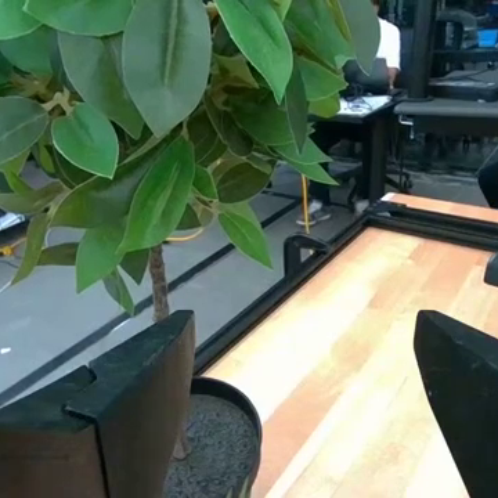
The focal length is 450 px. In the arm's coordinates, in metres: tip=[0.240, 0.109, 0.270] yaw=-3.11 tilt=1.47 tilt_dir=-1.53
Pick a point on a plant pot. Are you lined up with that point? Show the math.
Plant pot: at (219, 465)
Spot straight below the gripper: below the image
Error right in the image: about -0.044 m
Error up in the image: about 0.124 m
Image right, in the arm's axes = (cos(yaw), sin(yaw)) = (cos(-3.11), sin(-3.11)) = (-1.000, -0.032)
Image up, in the arm's axes = (-sin(yaw), cos(yaw)) = (0.032, -1.000)
Move = error right * image right + error up * image up = -0.044 * (-1.000, -0.032) + 0.124 * (0.032, -1.000) = (0.048, -0.123) m
Goal = tip + move = (0.240, 0.109) + (0.048, -0.123) = (0.288, -0.014) m
Distance to move = sqrt(0.048^2 + (-0.123)^2) = 0.132 m
Lined up (within 0.02 m)? 0.132 >= 0.02, so no
